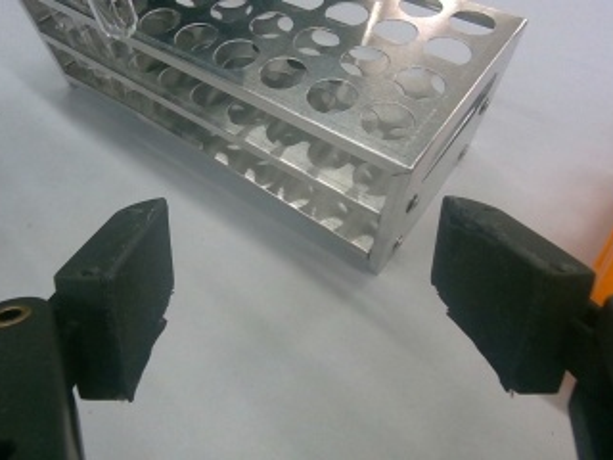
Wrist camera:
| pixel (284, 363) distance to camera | 174 mm |
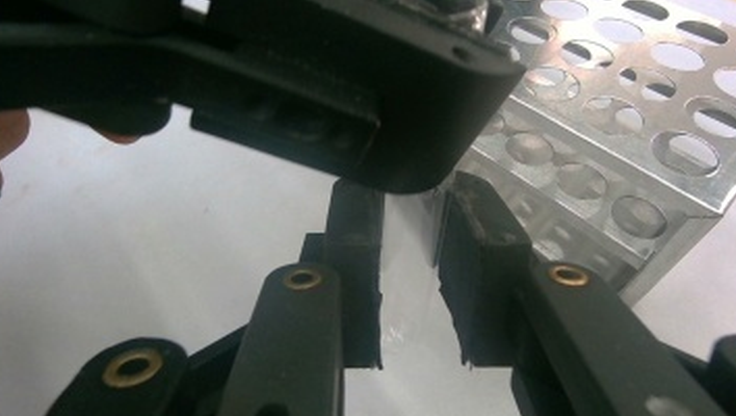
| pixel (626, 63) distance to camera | 158 mm |
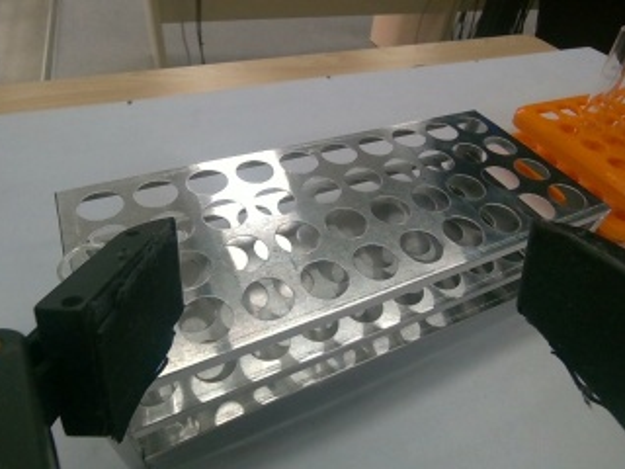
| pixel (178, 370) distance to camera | 134 mm |
